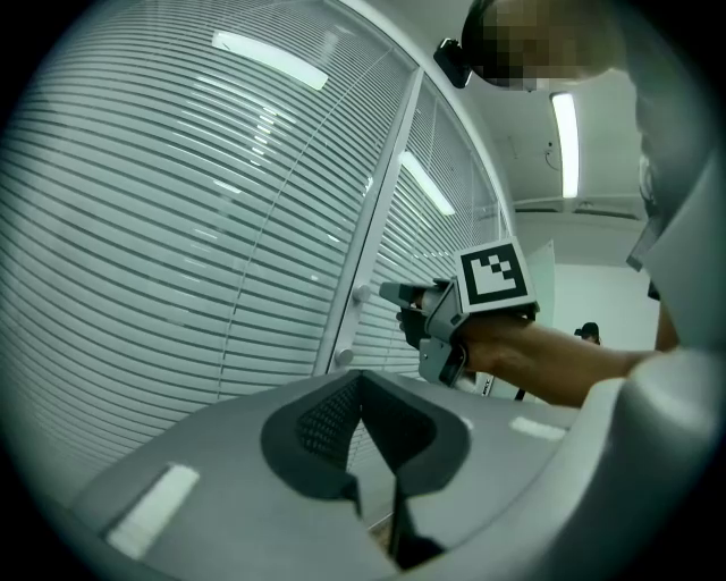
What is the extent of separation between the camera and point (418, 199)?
0.459 metres

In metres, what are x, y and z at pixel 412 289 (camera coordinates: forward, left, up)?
(0.200, -0.057, -0.001)

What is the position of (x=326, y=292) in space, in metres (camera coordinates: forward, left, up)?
(0.294, 0.067, -0.006)

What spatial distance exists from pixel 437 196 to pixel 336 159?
40.9 cm

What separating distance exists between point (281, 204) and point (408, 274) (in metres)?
0.327

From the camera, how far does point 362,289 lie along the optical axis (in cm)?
29.5

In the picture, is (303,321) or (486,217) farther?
(486,217)

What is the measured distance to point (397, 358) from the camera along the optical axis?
0.432m

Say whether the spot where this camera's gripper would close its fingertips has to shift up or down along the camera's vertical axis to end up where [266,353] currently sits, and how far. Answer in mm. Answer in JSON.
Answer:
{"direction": "down", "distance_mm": 46}

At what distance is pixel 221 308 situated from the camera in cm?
19.2

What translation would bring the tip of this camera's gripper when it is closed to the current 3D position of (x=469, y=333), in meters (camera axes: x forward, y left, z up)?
(0.039, -0.094, 0.010)

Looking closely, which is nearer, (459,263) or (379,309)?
(459,263)

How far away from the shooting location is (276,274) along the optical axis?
0.240 m

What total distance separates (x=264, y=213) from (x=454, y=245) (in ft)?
2.152

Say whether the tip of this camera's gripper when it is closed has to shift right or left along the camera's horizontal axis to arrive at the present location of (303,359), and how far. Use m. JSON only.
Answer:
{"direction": "left", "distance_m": 0.112}

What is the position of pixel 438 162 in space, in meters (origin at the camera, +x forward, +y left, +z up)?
(0.558, -0.294, 0.501)

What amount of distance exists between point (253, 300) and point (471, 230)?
38.04 inches

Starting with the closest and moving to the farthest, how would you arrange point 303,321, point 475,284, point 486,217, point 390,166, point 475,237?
point 475,284
point 303,321
point 390,166
point 475,237
point 486,217

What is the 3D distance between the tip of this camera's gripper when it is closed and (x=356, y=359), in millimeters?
254

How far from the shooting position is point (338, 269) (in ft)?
1.010

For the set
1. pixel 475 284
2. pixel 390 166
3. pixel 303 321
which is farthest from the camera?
pixel 390 166

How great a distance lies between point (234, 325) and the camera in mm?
204

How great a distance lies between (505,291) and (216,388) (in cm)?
36.9

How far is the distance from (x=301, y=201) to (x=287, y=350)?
0.802 feet

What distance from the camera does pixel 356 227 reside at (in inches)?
12.71

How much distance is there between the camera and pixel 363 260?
30.2 centimetres

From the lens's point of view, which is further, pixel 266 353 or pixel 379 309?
pixel 379 309
